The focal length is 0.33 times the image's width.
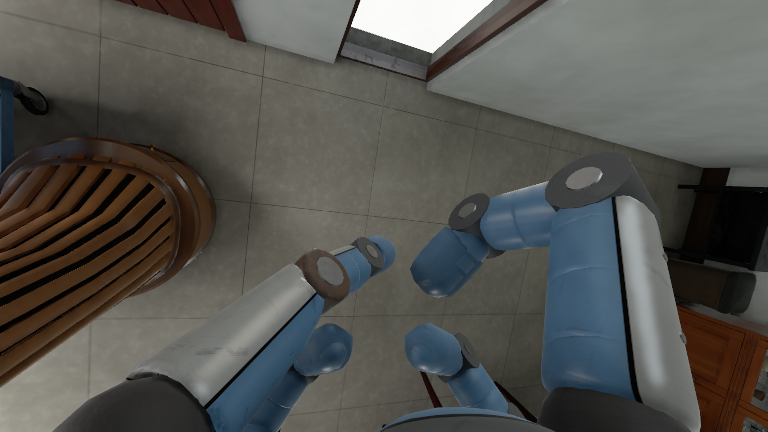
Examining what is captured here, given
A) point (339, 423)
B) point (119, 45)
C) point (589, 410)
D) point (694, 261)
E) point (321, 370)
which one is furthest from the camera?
point (694, 261)

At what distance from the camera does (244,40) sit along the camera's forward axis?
1.251 m

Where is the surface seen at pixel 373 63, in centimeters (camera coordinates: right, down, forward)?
(-5.5, -79.5, 143.4)

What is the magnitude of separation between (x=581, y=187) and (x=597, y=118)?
6.678ft

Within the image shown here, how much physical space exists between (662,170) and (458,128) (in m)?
1.972

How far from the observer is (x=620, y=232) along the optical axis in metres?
0.061

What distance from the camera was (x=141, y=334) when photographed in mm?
1320

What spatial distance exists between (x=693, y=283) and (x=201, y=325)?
327.8 cm

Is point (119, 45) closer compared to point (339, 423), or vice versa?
point (119, 45)

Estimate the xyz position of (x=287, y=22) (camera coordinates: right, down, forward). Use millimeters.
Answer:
(-377, -756, 1074)

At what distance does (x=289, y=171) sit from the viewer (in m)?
1.412

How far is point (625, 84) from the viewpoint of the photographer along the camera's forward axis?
116.7cm

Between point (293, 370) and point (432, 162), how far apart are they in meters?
1.593

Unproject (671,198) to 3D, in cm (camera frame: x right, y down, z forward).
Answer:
(248.5, -15.1, 237.8)

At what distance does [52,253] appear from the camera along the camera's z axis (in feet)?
2.160

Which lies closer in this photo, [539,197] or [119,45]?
[539,197]

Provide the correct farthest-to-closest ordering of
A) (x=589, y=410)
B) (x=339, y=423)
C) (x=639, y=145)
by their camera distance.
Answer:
1. (x=639, y=145)
2. (x=339, y=423)
3. (x=589, y=410)

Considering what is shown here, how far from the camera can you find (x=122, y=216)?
2.877ft

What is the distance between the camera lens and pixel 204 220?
1187mm

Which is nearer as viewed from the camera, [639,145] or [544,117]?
[544,117]

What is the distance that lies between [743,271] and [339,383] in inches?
126.65

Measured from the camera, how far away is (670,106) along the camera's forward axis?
1.314m

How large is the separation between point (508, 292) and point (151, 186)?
2100 millimetres
